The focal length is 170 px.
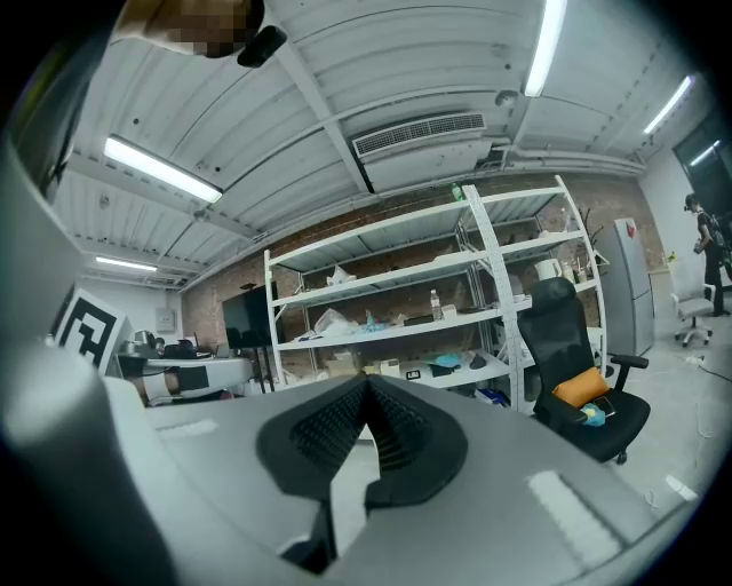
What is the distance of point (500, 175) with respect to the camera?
1.533m

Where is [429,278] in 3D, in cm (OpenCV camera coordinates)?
(61.9, -11.2, 167.1)

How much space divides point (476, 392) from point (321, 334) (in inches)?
56.88

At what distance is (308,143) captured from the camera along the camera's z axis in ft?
4.315

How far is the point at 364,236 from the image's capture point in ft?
4.777

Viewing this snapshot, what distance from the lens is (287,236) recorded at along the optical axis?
91.80 inches

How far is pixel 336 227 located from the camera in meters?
2.099

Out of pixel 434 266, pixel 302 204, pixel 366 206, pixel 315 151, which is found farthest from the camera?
pixel 302 204

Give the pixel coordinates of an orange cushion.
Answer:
[583,383]

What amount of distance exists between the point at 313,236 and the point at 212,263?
2819mm

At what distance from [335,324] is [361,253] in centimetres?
83.8

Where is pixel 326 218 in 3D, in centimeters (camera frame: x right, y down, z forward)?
(-53.7, -93.3, 210.8)

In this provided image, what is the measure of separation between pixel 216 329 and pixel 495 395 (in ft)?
14.506

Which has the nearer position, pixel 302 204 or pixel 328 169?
pixel 328 169

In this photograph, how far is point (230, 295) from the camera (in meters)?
2.663

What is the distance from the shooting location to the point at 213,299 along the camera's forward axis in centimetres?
287.2

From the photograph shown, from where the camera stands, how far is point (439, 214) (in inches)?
49.45

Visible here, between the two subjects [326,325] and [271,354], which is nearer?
[326,325]
